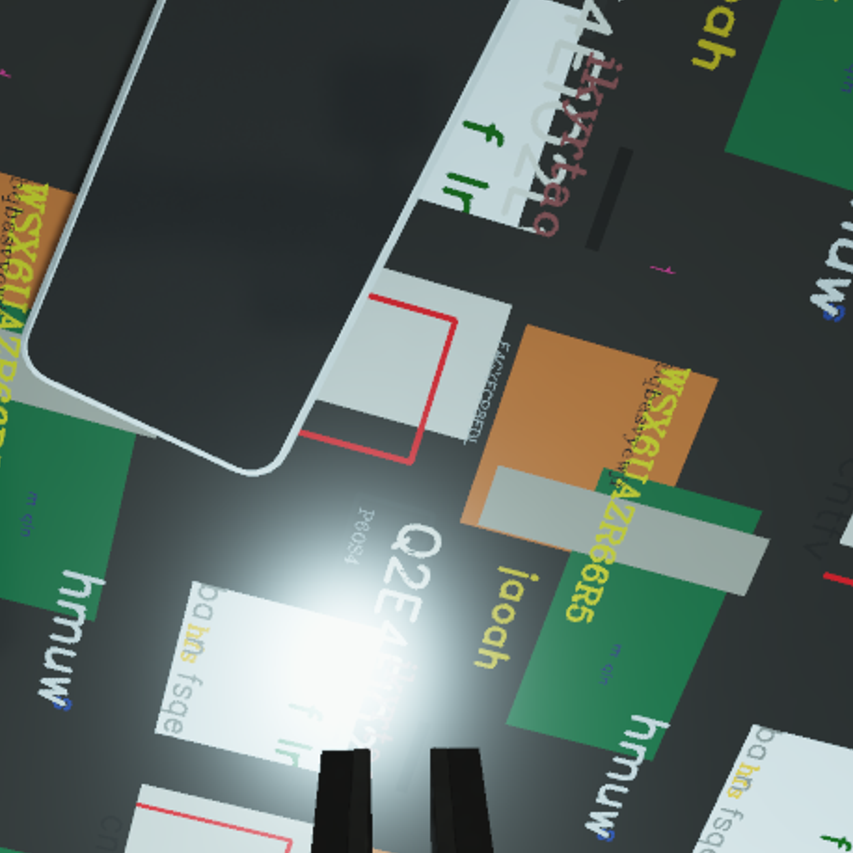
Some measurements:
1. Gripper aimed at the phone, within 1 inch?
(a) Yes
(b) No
b
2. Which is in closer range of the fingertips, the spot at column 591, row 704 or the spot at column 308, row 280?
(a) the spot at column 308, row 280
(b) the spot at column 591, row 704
a
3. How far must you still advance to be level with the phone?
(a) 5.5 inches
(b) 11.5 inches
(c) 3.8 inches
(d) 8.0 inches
a
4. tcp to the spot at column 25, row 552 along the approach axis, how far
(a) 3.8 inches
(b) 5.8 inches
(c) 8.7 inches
b
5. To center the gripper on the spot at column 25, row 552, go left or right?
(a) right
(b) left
b
